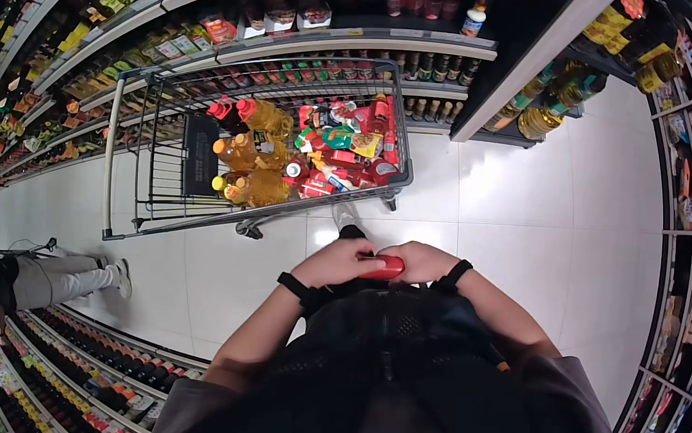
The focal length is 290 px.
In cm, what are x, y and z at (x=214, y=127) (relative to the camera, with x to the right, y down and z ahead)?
(-46.9, -31.9, 90.8)

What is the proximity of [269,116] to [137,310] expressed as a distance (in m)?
2.140

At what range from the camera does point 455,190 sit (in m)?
1.459

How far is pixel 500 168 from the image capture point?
1443 mm

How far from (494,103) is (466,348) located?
3.182 feet

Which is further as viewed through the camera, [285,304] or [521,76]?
[521,76]

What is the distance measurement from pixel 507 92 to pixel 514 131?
60.1cm

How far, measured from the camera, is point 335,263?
0.475 metres

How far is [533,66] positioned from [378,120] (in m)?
0.510

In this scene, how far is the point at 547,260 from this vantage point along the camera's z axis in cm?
136.4

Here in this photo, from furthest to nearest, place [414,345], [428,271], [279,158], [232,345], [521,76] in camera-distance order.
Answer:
[279,158] → [521,76] → [428,271] → [232,345] → [414,345]

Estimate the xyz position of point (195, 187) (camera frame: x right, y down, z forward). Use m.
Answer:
(-0.476, -0.094, 0.816)

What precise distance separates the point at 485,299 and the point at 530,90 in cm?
77.3

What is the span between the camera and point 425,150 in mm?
1464

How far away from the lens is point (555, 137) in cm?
141.3

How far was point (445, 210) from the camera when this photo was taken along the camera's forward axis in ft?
4.766

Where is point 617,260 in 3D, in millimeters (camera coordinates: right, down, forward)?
(2068, 305, 1422)

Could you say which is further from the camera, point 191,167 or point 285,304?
point 191,167

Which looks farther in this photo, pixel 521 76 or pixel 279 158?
pixel 279 158

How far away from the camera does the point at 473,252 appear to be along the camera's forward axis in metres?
1.404

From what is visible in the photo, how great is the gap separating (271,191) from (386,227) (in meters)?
0.726

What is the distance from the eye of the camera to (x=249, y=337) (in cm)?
39.3

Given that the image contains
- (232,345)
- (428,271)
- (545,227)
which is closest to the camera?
(232,345)
